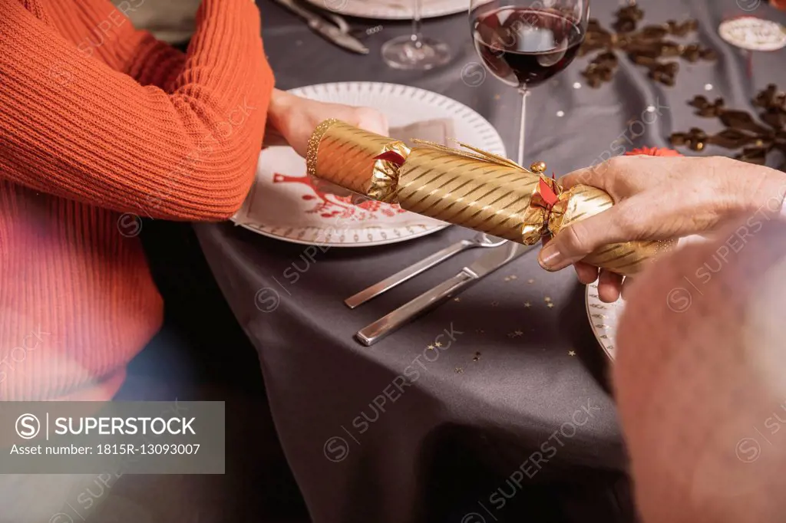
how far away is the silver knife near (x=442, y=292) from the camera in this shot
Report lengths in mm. ~821 mm.
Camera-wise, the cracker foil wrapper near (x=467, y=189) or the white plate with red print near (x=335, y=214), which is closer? The cracker foil wrapper.
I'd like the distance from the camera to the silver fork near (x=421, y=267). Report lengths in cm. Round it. ~85 cm.
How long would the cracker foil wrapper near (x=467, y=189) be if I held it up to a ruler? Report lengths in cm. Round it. ~30 cm.
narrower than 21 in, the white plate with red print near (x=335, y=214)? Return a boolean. True
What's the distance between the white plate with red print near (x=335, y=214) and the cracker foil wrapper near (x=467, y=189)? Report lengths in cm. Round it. ~20 cm.
